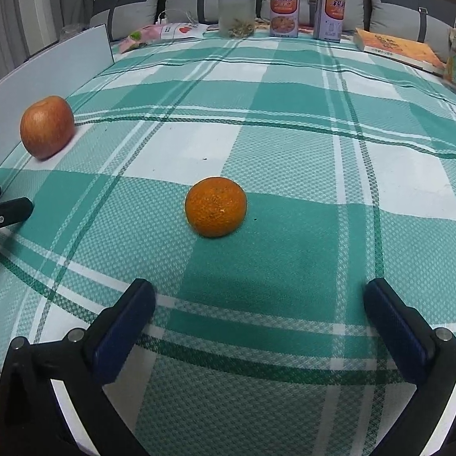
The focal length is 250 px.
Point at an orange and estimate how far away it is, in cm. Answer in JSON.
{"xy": [215, 203], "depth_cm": 11.7}
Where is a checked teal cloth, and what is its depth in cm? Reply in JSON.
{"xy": [366, 169], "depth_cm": 16.2}
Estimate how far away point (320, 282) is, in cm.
11.2
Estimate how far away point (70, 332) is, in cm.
5.9
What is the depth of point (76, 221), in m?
0.134
